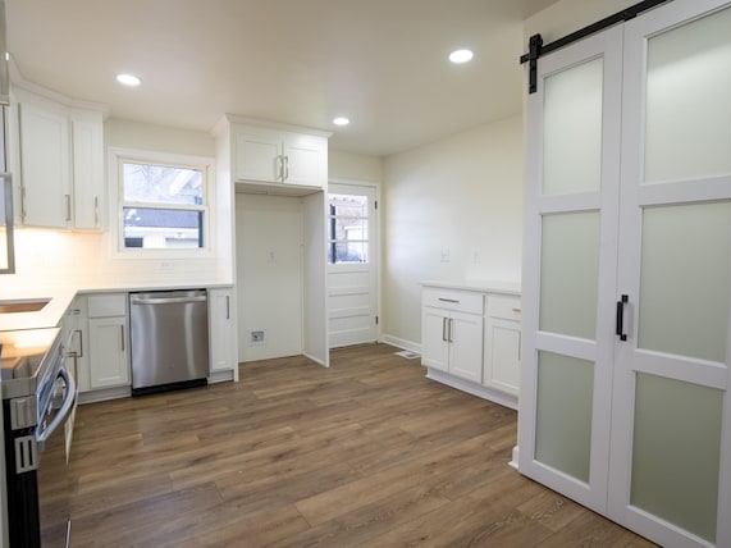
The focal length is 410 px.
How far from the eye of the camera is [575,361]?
2.10 metres

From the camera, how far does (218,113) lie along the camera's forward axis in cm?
372

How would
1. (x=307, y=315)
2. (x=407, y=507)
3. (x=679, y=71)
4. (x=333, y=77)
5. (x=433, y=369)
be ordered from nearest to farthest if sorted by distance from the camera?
(x=679, y=71)
(x=407, y=507)
(x=333, y=77)
(x=433, y=369)
(x=307, y=315)

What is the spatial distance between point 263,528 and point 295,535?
16cm

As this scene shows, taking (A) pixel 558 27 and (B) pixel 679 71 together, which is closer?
(B) pixel 679 71

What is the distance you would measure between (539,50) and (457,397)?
2638 millimetres

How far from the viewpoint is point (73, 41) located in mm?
2448

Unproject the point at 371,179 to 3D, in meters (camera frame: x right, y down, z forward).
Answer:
(0.08, -1.25, 5.47)

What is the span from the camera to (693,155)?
168 centimetres

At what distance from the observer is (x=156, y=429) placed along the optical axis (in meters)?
2.90

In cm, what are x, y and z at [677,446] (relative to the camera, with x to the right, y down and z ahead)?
(131, 72, 175)

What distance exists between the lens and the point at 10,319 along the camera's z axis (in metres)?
1.93

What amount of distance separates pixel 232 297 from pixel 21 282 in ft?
5.60

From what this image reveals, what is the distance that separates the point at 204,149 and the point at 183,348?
80.9 inches

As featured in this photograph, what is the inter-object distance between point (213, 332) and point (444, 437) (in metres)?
2.30

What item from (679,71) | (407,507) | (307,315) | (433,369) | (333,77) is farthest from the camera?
(307,315)

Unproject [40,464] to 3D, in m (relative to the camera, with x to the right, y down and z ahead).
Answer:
(-0.87, 0.51, 1.09)

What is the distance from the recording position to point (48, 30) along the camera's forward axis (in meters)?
2.32

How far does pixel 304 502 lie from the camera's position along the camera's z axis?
2083 millimetres

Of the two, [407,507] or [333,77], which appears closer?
[407,507]

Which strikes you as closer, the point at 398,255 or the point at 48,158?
the point at 48,158

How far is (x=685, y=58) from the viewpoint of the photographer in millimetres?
1688

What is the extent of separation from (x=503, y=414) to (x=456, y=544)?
157 cm
